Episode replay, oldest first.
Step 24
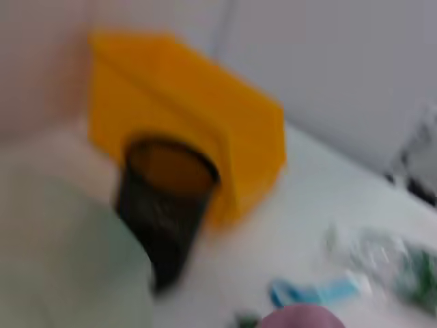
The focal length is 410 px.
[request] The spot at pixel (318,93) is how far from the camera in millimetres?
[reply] 651 millimeters
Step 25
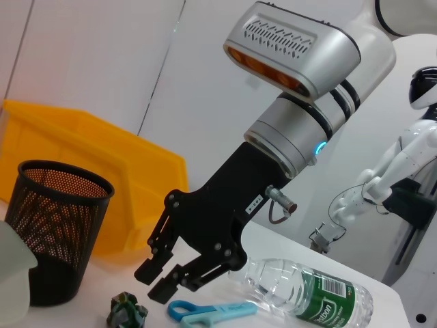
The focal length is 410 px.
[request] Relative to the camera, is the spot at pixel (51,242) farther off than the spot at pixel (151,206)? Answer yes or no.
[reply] no
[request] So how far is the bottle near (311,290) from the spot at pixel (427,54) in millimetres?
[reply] 2152 millimeters
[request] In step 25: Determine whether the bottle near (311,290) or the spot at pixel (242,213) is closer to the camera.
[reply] the spot at pixel (242,213)
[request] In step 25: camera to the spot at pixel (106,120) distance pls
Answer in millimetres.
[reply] 783 millimeters
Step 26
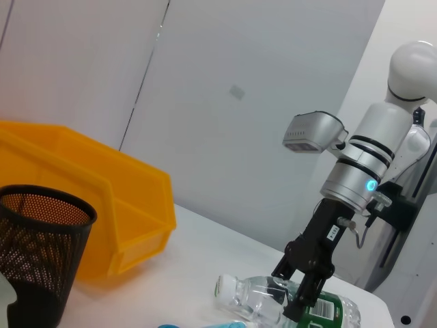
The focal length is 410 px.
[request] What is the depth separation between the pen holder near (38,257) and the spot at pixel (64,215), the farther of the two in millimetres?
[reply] 62 millimeters
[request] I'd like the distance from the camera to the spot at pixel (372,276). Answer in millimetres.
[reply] 2017 millimeters
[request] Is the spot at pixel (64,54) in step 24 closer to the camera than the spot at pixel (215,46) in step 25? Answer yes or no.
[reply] yes
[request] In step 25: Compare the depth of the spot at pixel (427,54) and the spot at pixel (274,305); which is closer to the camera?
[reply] the spot at pixel (274,305)
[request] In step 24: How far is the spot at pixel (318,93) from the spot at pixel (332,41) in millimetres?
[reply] 80 millimeters
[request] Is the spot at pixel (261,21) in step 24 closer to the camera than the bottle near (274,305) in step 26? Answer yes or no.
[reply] no
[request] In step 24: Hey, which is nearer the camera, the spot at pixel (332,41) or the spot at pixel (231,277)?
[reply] the spot at pixel (231,277)
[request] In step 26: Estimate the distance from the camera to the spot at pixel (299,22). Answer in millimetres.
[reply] 821 millimeters
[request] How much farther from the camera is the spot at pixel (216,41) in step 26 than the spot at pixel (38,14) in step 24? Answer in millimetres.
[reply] 518 millimeters
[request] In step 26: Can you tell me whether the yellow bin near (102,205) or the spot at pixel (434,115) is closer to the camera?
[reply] the yellow bin near (102,205)
